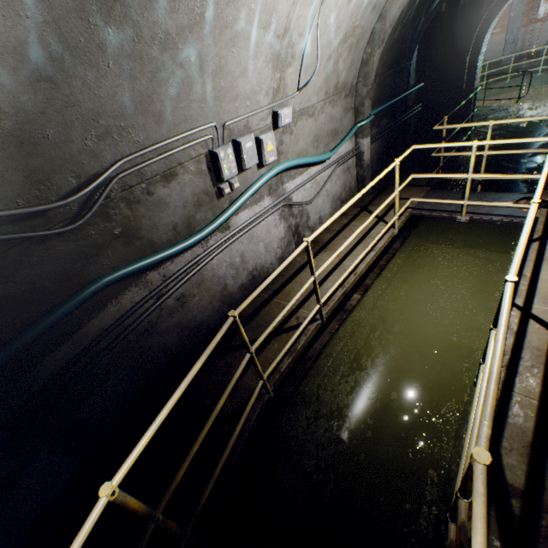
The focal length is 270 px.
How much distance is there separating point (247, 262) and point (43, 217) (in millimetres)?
2660

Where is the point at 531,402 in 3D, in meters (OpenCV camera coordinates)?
(2.23, 1.12, 2.38)

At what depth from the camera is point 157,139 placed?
2729mm

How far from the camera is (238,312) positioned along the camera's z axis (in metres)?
2.40

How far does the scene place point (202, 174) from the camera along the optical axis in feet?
11.1

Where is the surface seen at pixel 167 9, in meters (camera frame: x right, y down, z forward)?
(-0.79, -1.96, 2.04)

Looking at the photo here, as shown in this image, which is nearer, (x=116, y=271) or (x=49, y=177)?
(x=49, y=177)

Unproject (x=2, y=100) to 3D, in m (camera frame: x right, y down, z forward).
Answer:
(-1.62, -1.03, 1.63)

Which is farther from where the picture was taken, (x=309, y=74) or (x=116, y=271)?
(x=309, y=74)

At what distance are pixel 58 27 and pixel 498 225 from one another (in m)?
7.58

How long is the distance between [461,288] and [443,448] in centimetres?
284

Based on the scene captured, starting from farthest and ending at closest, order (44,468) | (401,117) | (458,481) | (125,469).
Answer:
(401,117) > (44,468) > (458,481) > (125,469)

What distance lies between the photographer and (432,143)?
830cm

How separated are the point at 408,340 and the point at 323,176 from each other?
333cm

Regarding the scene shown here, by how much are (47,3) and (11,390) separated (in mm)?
2641

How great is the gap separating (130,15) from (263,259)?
3289mm

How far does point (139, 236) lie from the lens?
2.96 metres

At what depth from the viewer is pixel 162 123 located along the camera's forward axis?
2.68m

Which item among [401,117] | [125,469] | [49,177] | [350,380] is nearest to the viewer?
[125,469]

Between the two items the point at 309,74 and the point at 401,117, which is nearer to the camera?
the point at 309,74

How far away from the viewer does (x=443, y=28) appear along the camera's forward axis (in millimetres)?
8422

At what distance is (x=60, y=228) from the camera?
2.18m

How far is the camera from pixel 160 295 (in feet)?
10.9
